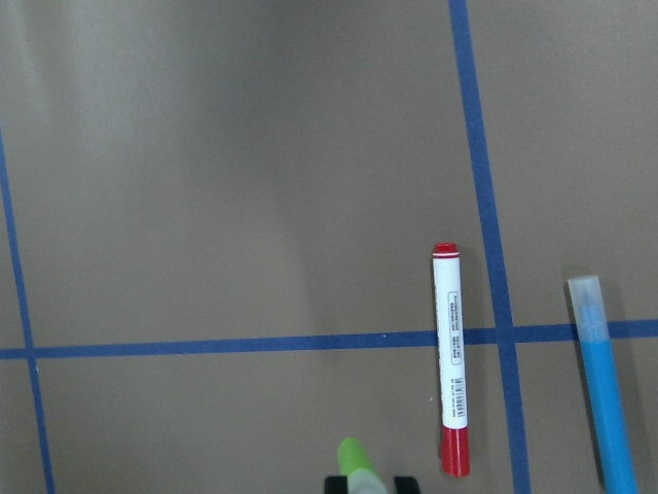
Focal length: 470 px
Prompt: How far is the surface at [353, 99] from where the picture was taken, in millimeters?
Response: about 310 millimeters

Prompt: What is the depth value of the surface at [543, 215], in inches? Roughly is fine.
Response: about 11 inches

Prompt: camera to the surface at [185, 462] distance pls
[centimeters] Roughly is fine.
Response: about 38 centimeters

